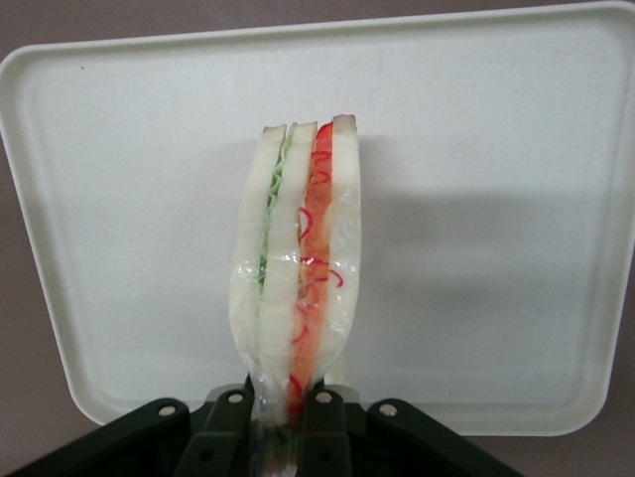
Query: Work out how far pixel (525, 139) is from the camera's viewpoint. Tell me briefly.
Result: The range from the camera to pixel (525, 139) is 22.3 cm.
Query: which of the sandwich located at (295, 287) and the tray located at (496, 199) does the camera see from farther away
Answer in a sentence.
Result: Between the tray located at (496, 199) and the sandwich located at (295, 287), the one that lies farther from the camera is the tray.
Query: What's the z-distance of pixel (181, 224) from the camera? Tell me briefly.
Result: Looking through the camera, pixel (181, 224) is about 25.4 cm away.
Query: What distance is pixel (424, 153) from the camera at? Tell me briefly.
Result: Pixel (424, 153) appears at a camera distance of 23.0 cm.
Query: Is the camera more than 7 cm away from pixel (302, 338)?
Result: Yes
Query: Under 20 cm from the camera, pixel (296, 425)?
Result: Yes
